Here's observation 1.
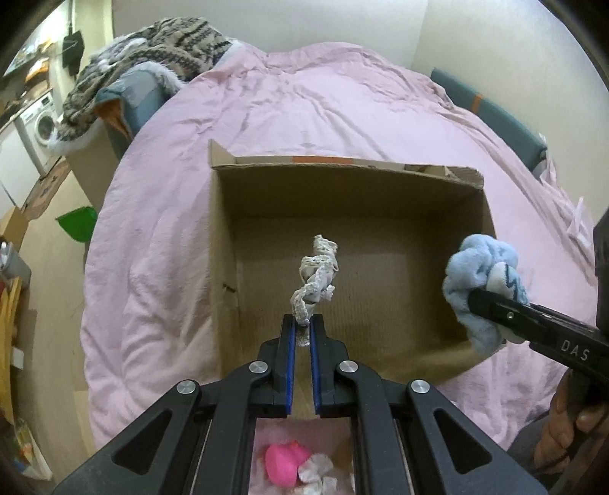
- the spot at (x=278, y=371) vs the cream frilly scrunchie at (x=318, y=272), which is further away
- the cream frilly scrunchie at (x=318, y=272)
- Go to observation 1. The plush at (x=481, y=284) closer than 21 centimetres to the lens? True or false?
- True.
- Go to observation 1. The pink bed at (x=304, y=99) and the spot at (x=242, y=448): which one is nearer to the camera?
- The spot at (x=242, y=448), I think.
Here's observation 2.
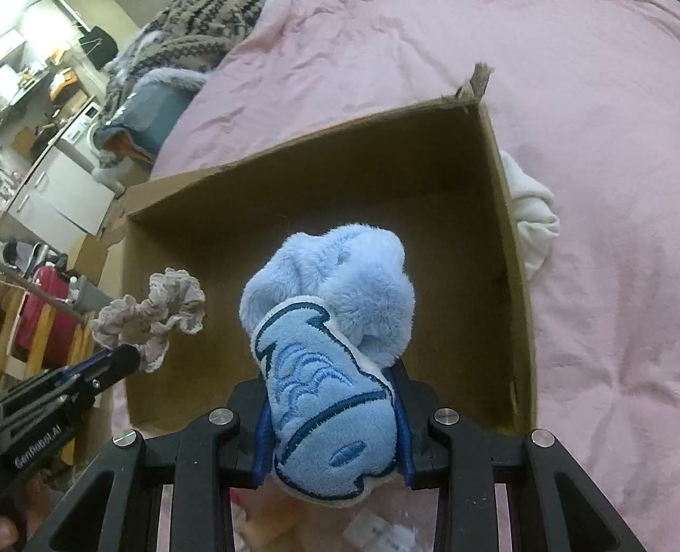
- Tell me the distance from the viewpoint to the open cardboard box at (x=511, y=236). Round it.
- Roughly 13 centimetres.
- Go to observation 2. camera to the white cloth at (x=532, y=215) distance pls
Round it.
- Somewhere near 21 centimetres.
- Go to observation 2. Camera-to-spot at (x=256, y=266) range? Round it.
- Looks like 30 centimetres.
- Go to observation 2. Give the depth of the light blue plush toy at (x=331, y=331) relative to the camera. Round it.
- It's about 10 centimetres away.
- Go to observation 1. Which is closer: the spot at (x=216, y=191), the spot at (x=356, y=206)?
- I'd say the spot at (x=216, y=191).
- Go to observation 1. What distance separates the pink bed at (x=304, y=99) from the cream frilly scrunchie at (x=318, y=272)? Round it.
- The distance is about 79 centimetres.
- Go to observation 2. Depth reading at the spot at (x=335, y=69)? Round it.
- It's about 55 centimetres away.
